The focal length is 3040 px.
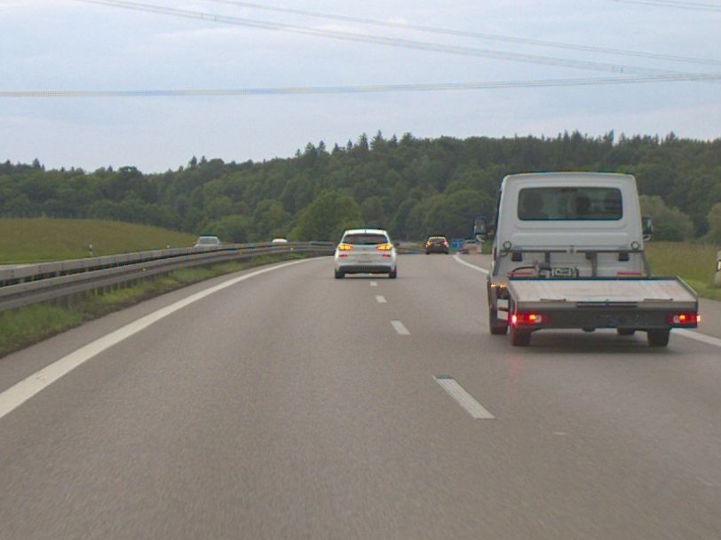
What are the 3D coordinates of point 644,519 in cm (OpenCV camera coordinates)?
(147, 128, 1579)

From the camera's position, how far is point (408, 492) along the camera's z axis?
1738cm

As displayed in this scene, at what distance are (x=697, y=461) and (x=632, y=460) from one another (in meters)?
0.42

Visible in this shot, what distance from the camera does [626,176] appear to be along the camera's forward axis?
39.1 meters

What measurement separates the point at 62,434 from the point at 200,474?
3.79 metres

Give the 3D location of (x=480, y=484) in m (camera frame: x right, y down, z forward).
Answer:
(0.70, 1.24, 17.78)

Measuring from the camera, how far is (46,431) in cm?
2201

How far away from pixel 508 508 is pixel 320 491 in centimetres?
143

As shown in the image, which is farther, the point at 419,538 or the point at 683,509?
the point at 683,509

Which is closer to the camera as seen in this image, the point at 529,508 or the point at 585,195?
the point at 529,508

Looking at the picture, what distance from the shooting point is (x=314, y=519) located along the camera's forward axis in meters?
15.6

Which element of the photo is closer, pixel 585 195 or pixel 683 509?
pixel 683 509

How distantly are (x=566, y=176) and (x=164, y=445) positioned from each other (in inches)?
742

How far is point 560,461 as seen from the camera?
19.5 metres

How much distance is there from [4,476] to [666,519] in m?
4.40

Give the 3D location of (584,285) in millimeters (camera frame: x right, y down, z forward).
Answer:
(2642, 178, 35978)

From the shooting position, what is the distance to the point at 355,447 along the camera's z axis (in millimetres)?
20812

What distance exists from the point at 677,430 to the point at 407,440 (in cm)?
237

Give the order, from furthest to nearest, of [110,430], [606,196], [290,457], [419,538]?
[606,196], [110,430], [290,457], [419,538]

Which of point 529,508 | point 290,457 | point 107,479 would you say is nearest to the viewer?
point 529,508

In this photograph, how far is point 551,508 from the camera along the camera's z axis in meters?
16.5

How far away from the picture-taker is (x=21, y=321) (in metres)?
37.9

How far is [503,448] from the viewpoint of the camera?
20.7 metres
